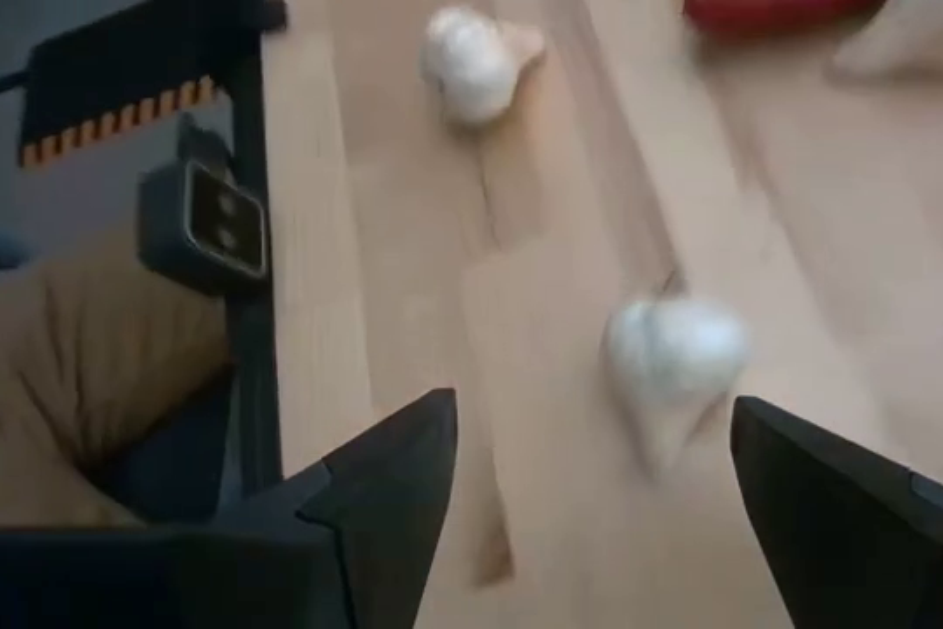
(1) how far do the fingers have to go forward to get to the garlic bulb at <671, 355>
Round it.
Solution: That'd be 3 in.
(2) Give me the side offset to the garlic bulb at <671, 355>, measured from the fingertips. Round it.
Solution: For the garlic bulb at <671, 355>: 1 in right.
